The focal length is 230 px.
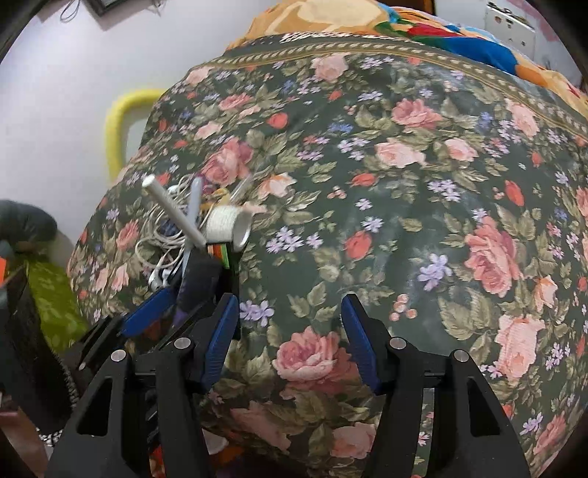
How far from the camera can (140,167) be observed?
0.898ft

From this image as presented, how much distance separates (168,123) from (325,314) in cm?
40.4

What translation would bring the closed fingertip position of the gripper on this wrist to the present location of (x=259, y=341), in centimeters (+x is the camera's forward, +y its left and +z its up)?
(2.5, 2.1, -3.5)

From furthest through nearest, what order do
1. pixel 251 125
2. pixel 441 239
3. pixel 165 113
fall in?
pixel 165 113 > pixel 251 125 > pixel 441 239

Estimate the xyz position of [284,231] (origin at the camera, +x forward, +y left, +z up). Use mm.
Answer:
(186, 2, 10)

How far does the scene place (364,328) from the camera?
87mm

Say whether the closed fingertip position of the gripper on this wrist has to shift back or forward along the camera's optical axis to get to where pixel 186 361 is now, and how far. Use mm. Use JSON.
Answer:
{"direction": "back", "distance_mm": 64}

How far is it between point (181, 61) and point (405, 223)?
1.179m

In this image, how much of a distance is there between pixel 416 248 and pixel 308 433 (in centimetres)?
15.0

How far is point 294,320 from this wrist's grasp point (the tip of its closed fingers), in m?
0.030

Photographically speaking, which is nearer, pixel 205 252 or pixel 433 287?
pixel 433 287

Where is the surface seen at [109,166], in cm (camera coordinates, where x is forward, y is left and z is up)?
(67.7, 72.5, 31.5)

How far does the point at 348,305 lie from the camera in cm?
10.8

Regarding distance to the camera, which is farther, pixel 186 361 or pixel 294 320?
pixel 294 320

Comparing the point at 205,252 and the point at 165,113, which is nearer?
the point at 205,252

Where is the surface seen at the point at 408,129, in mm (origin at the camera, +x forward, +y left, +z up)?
(189, -126, 117)

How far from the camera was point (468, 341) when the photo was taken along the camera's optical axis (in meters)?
0.105

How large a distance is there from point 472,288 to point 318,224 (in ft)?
0.428

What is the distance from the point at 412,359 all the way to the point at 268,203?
0.563 ft

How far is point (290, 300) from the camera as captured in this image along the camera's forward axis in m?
0.161

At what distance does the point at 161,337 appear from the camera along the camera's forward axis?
0.587 ft

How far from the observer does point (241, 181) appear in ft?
0.740

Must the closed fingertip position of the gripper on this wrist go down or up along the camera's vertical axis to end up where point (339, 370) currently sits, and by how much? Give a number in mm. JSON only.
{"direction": "down", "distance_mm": 46}

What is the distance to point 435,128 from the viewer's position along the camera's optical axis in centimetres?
17.8

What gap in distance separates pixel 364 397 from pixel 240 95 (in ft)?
1.357

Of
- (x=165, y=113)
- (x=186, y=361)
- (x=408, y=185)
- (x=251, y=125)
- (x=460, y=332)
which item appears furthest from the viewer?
(x=165, y=113)

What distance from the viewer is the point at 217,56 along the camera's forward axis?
2.824 ft
